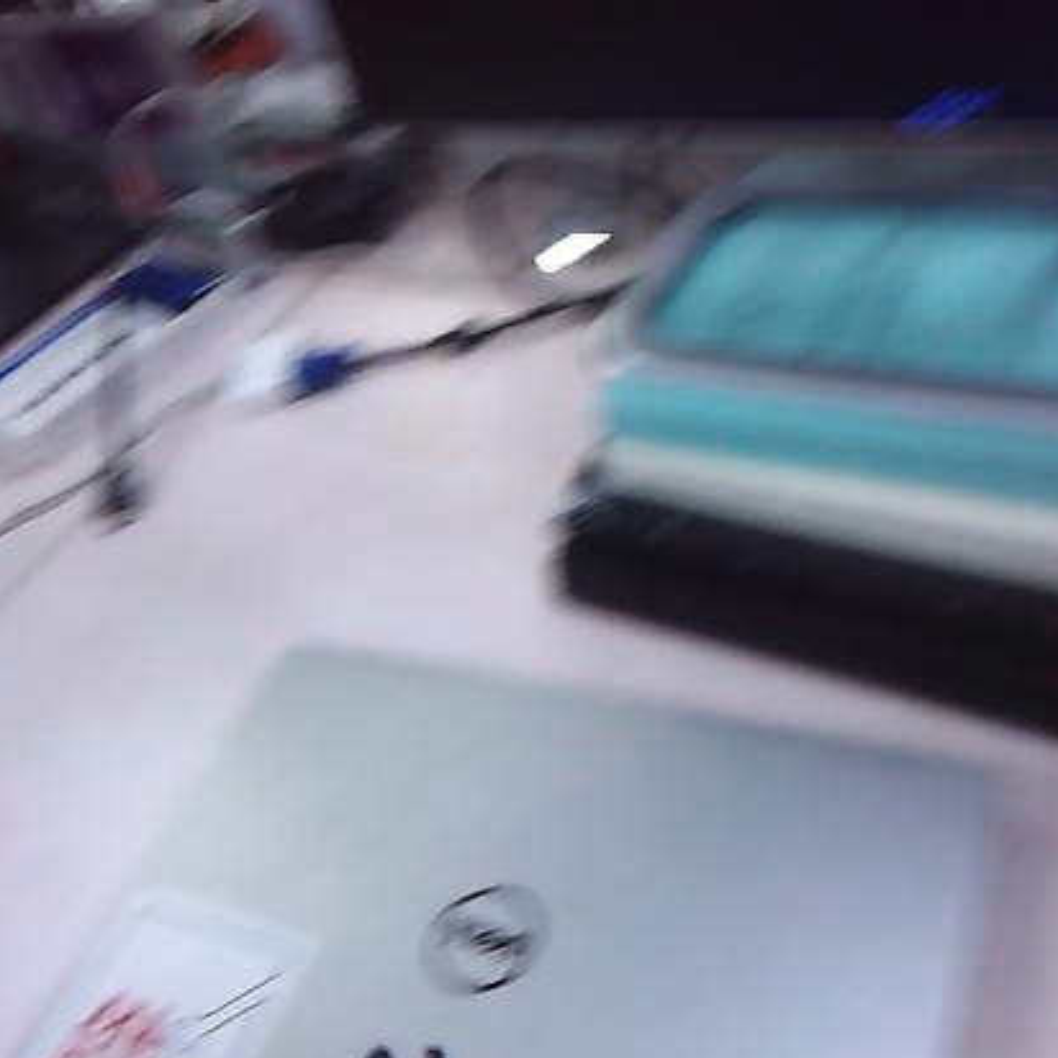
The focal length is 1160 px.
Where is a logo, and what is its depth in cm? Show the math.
Position in the image: (481, 938)
Endpoints: (428, 963), (545, 917)
Size in pixels = sqrt((545 - 428)**2 + (963 - 917)**2) = 126 px
True size ~ 4.6 cm
Depth = focal length * true size / size in pixels = 1160 * 4.6 / 126 = 42.3 cm
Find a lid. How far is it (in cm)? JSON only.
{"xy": [666, 900], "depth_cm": 42.4}
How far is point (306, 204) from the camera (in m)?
0.83
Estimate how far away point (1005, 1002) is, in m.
0.39
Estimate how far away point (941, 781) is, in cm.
42.8
